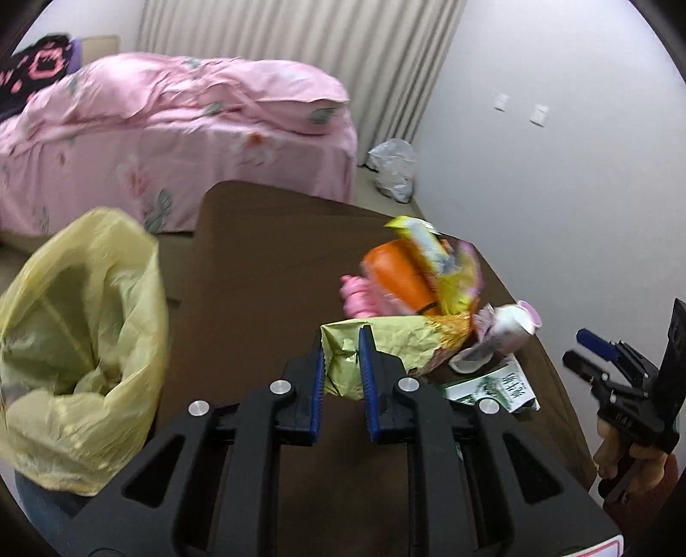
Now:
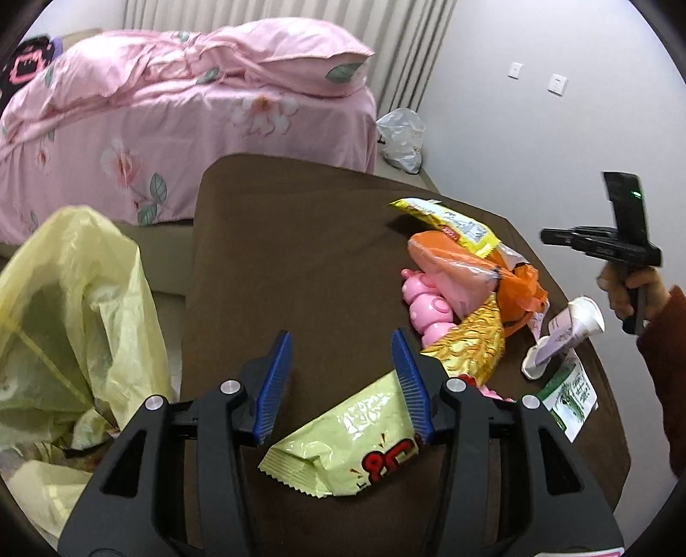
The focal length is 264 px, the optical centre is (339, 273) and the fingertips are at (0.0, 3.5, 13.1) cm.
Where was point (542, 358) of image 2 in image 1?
[475, 356]
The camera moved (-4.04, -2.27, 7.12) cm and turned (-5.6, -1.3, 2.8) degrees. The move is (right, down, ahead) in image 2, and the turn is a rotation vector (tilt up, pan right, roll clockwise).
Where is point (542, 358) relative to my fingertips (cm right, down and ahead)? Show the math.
Match in image 1: (475, 356)
Lens distortion: too large to triangulate
Depth by eye ≈ 17.6 cm
Right of the camera ≈ 18.3 cm
Down from the camera ≈ 7.7 cm
Offset = (right, down, depth) - fingertips = (18.3, 7.7, 17.6) - (0.0, 3.5, 13.1) = (18.3, 4.2, 4.5) cm
Between the fingers? no
